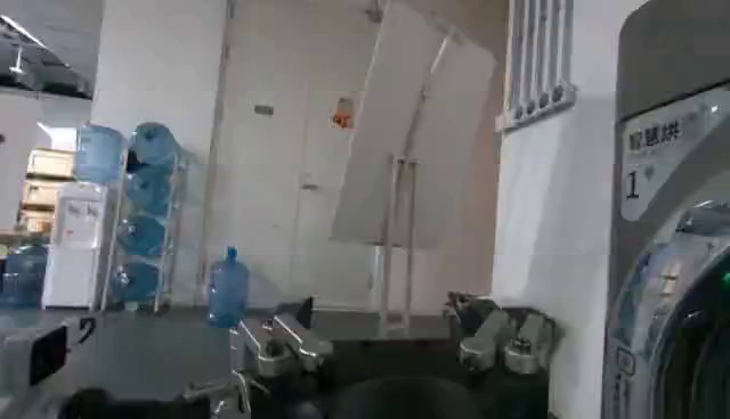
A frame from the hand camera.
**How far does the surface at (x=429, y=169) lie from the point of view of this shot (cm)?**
180

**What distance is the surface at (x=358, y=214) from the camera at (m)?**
1.67

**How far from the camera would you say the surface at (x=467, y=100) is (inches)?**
72

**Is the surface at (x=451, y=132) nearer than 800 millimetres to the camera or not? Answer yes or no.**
no

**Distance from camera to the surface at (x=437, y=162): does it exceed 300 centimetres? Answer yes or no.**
no

